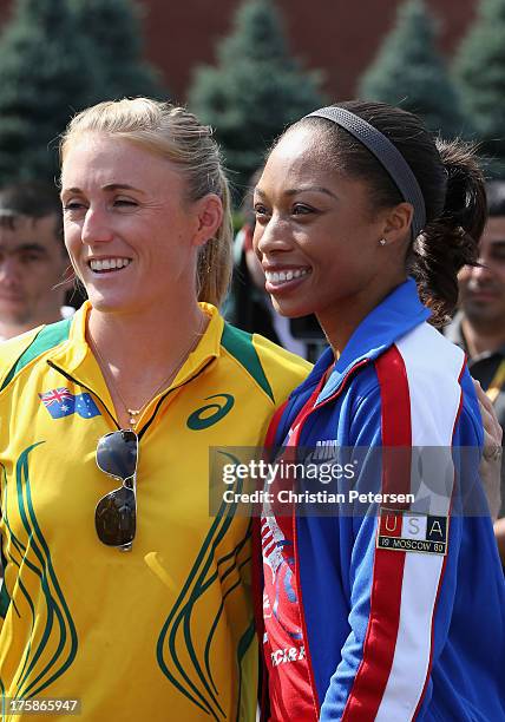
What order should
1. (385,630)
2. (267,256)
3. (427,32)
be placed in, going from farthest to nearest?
1. (427,32)
2. (267,256)
3. (385,630)

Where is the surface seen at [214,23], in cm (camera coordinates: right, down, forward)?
(-85, -751, 2447)

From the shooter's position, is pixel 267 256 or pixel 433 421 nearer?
pixel 433 421

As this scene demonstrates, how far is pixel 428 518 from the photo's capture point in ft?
7.32

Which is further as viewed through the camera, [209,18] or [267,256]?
[209,18]

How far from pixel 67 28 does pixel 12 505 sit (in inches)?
780

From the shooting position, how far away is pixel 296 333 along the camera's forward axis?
17.2ft

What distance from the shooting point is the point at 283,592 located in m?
2.49

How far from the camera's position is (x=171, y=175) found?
9.66 feet

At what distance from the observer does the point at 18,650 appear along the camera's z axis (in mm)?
2748

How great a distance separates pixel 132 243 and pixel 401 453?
1.00 m

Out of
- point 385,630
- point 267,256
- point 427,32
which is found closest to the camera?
point 385,630

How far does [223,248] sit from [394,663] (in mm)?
1567

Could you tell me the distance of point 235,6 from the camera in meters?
24.6

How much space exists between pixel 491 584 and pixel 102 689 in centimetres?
98

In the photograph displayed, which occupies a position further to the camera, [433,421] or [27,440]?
[27,440]

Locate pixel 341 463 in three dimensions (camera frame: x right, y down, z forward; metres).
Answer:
(0.19, 0.22, 2.34)

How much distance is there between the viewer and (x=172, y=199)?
2941 mm

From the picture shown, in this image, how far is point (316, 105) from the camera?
69.4 ft

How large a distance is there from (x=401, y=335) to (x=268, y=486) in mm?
537

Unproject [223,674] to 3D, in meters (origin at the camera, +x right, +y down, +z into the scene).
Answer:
(-0.07, 0.79, 2.77)

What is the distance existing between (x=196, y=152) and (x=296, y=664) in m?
1.42

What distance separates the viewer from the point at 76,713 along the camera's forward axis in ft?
8.75
